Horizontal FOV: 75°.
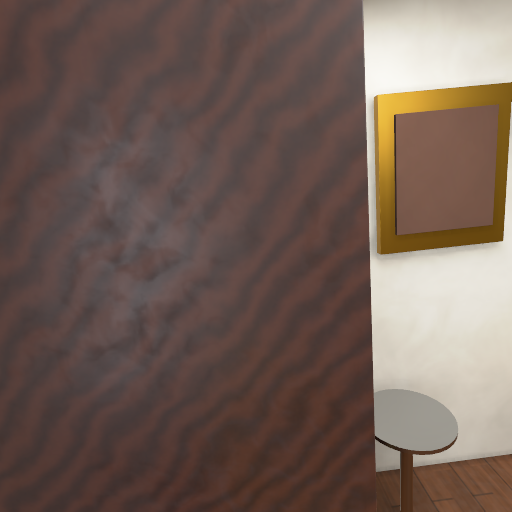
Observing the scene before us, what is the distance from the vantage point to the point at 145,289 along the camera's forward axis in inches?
13.20

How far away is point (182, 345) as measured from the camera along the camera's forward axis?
1.148 feet

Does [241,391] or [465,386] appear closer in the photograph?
[241,391]

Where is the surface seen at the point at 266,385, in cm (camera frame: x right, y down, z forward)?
(1.1, 14.1, 36.5)

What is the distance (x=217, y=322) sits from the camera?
347mm

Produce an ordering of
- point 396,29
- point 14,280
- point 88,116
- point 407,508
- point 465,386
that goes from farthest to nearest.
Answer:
point 465,386 → point 407,508 → point 396,29 → point 14,280 → point 88,116

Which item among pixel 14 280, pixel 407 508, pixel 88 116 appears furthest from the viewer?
pixel 407 508

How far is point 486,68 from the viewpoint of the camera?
5.532ft

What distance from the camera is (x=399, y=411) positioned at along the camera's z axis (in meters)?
1.686

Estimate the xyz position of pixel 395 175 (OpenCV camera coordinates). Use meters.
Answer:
(0.709, -0.409, 1.702)

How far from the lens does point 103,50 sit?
28.9 cm

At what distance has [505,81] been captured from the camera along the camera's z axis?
5.592ft

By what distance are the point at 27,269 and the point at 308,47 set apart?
1.099 feet

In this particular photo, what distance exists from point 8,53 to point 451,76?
1.980 metres

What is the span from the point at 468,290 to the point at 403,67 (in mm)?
1268

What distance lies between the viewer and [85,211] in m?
0.316

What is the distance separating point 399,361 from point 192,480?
6.246 ft

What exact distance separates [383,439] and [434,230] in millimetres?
1062

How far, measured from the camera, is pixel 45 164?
1.003 ft

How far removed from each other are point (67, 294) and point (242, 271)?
175 mm

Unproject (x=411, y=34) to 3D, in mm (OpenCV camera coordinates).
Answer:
(759, -1082, 1634)

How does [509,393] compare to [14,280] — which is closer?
[14,280]

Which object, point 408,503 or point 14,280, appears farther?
point 408,503
